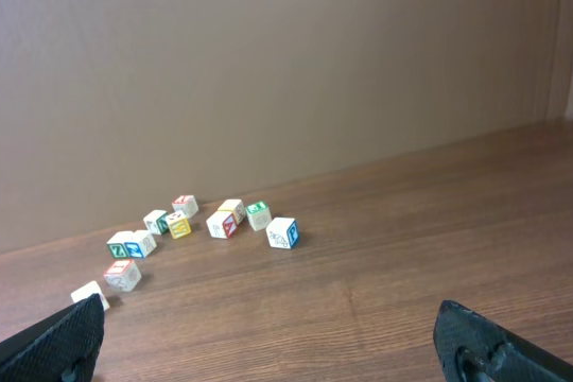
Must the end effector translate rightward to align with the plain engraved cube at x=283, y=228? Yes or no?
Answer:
Yes
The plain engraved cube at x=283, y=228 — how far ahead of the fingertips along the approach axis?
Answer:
12.3 inches
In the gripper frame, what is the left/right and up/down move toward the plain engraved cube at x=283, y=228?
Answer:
Right 0.7 inches, then down 6.3 inches
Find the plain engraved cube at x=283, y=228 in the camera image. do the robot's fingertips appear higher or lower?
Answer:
Lower
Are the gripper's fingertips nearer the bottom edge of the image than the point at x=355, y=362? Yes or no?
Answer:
No
